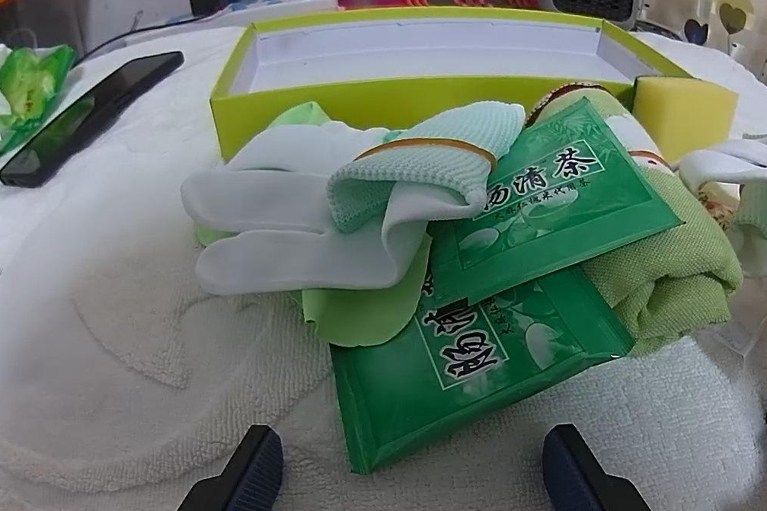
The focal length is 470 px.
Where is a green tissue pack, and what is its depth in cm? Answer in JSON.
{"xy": [460, 363], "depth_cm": 11.8}
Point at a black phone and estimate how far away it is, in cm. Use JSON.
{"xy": [100, 105], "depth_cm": 25.4}
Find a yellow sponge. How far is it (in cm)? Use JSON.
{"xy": [685, 116], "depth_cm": 18.1}
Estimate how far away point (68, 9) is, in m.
0.402
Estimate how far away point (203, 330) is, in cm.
14.4
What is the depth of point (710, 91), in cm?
17.7
